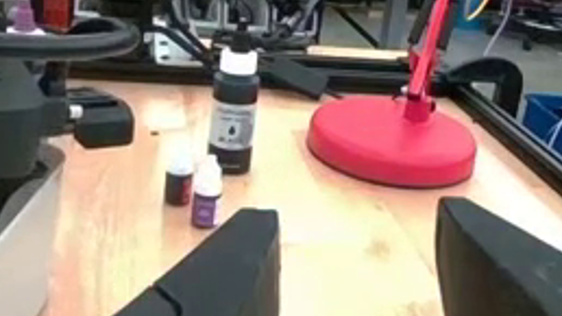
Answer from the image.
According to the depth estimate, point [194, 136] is 60.6 cm from the camera.
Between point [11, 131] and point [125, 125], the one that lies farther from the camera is point [125, 125].
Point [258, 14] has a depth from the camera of 241.6 cm.
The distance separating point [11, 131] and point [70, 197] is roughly 23.2 cm.
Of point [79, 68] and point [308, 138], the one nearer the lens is point [308, 138].
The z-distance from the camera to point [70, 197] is 48.4 cm.
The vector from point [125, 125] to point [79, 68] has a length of 40.7 cm.
